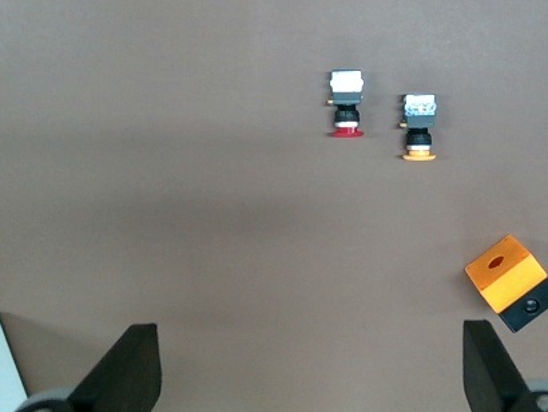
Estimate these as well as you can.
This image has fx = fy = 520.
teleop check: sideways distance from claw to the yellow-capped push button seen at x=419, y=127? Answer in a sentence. Centering the tool tip on the yellow-capped push button seen at x=419, y=127 calls for a sideways translation of 9.9 cm right.
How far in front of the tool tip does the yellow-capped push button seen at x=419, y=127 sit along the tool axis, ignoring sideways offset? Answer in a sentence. Looking down the gripper's axis, the fingertips are behind the yellow-capped push button seen at x=419, y=127 by 43.5 cm.
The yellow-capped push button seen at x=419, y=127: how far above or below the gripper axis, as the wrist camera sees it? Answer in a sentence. In the gripper's frame, the yellow-capped push button seen at x=419, y=127 sits relative to its pointing line, up or down, at 2.6 cm up.
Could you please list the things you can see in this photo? There are two push-button components, an orange and black block, two dark gripper fingers and part of a pale object at the edge, all against a grey surface.
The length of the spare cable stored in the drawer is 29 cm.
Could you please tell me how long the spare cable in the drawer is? The spare cable in the drawer is 29 cm long.
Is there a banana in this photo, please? No, there isn't.
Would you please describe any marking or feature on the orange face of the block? The orange face has a dark round hole in it.
